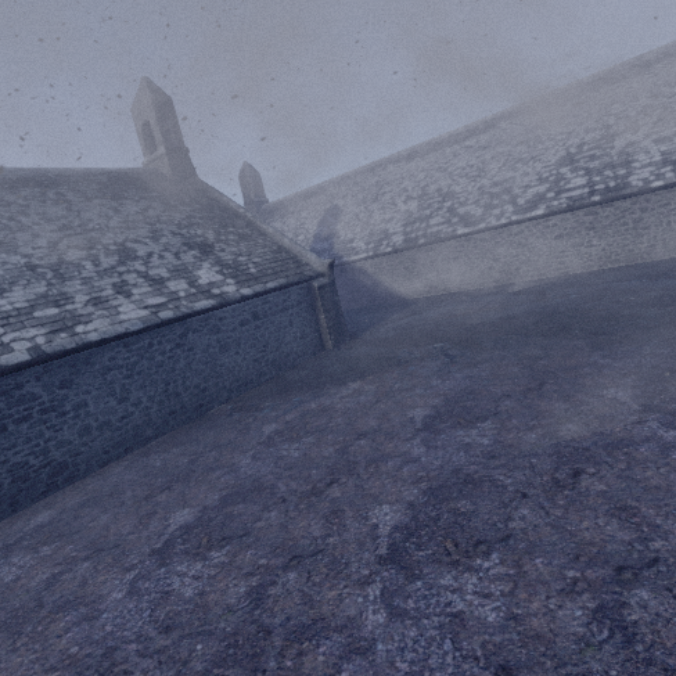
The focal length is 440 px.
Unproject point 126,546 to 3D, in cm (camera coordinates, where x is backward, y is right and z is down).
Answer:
(-654, -316, 308)

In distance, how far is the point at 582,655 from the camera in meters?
3.67

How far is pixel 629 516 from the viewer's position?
16.5 ft

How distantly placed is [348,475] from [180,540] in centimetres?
264

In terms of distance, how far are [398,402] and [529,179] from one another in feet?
56.3

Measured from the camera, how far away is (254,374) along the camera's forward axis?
553 inches

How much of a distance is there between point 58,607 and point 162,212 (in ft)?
44.3

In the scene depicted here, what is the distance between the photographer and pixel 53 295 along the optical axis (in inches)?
411

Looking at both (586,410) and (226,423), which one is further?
(226,423)

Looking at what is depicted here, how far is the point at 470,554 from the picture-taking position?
494 centimetres

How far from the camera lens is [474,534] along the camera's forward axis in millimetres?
5244

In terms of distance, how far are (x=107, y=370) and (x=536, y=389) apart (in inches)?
369

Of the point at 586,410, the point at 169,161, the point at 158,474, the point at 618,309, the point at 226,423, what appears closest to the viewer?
the point at 586,410

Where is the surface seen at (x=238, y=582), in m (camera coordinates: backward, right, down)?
(-5.26, -1.18, 2.84)

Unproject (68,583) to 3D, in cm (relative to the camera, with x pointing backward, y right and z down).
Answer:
(-594, -367, 332)

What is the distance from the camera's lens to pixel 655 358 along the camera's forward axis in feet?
29.5

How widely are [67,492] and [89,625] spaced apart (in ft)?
16.1

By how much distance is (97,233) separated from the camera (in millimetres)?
13211

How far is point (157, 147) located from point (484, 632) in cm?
2044

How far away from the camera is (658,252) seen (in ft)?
61.6

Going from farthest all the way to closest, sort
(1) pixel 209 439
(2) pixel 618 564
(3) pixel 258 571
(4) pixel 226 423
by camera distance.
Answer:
(4) pixel 226 423 → (1) pixel 209 439 → (3) pixel 258 571 → (2) pixel 618 564

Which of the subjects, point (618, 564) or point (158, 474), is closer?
point (618, 564)

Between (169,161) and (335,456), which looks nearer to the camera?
(335,456)
